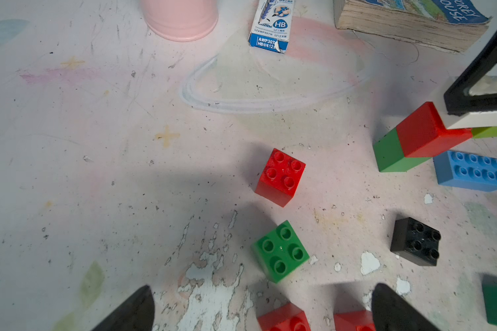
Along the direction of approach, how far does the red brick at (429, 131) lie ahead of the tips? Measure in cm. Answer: 11.3 cm along the approach axis.
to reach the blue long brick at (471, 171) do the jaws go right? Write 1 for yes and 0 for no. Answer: 1
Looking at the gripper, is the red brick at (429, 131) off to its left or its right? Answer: Right.
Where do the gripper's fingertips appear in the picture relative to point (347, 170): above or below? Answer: In the picture, the gripper's fingertips are below point (347, 170).
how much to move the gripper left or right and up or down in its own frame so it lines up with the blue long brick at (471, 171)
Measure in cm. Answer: Shift 22.1 cm right and 2.6 cm down.
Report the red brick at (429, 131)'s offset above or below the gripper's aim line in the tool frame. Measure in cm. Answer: You'd move 2.6 cm up.
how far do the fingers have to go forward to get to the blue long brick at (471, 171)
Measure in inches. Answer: 5.6 in along the approach axis.
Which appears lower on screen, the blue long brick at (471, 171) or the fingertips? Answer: In the photo, the fingertips appear lower than the blue long brick at (471, 171).
